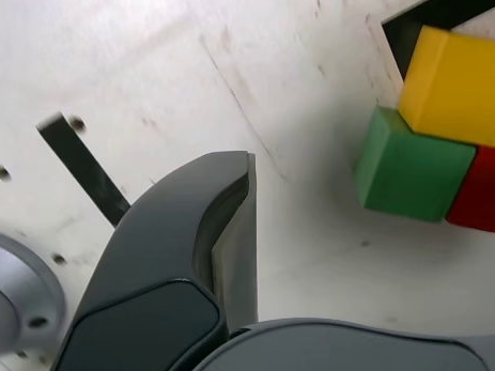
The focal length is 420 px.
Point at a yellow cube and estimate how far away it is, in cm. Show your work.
Position in the image: (468, 86)
Endpoints: (459, 142), (481, 37)
Span in pixels = √((481 - 459)² + (142 - 37)²) = 107 px
Real span ≈ 4.3 cm
Depth = focal length × real span / span in pixels = 420 × 4.3 / 107 = 16.9 cm
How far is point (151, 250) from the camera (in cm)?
8.3
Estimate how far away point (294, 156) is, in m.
0.234
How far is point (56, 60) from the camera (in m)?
0.224
